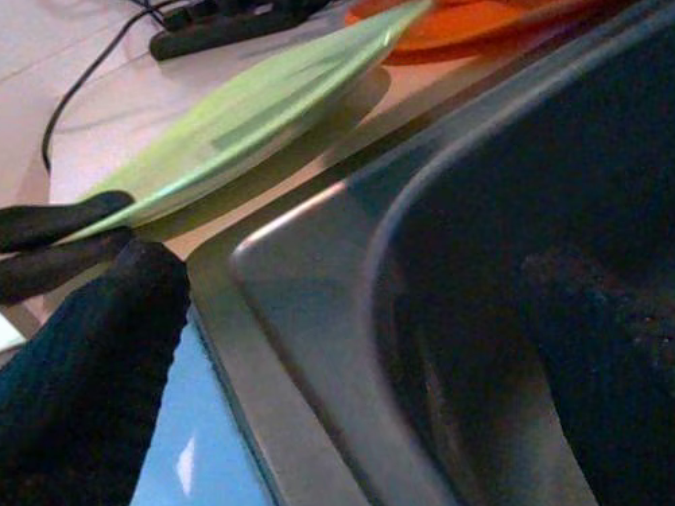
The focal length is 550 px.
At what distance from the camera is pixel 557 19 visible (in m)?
0.29

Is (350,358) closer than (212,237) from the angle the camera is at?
Yes

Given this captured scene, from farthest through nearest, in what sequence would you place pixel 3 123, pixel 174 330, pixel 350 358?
pixel 3 123, pixel 350 358, pixel 174 330

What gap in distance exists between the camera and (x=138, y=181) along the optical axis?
29.7 centimetres

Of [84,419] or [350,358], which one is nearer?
[84,419]

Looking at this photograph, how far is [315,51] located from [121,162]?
0.643ft

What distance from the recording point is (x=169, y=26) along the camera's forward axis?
648mm

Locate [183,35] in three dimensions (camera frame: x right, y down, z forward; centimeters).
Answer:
(-18.4, -26.1, 62.9)

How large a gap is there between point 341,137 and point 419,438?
170 millimetres

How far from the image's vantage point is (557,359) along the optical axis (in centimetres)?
8.7

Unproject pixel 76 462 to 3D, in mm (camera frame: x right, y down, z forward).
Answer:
(-30, 24, 62)

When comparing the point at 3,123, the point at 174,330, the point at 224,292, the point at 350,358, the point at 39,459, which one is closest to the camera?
the point at 39,459

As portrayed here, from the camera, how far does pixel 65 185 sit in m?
0.43

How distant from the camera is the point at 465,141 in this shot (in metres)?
0.24

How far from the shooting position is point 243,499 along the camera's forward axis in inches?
5.39

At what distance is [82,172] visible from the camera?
1.431 ft

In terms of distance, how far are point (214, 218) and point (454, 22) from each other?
0.695 feet

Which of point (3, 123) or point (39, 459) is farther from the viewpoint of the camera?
point (3, 123)

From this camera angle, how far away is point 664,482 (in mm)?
65

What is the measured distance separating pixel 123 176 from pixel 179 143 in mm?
40

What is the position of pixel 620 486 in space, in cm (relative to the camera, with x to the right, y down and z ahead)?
(3.7, 3.0, 7.3)

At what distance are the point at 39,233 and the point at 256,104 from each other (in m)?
0.13

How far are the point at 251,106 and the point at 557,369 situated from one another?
25.8cm
